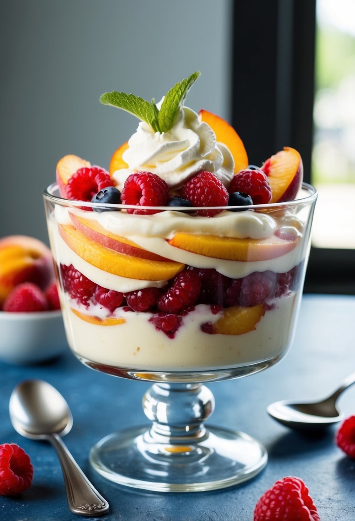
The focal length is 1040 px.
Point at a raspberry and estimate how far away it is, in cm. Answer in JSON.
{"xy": [144, 192], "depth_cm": 49.7}
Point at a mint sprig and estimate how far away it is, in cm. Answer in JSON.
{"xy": [151, 108], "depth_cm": 53.6}
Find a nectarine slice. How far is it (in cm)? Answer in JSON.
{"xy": [234, 246], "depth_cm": 49.1}
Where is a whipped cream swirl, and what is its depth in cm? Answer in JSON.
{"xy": [176, 152], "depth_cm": 53.7}
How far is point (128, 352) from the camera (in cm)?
51.6
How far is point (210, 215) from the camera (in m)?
0.489
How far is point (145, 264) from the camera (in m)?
0.487
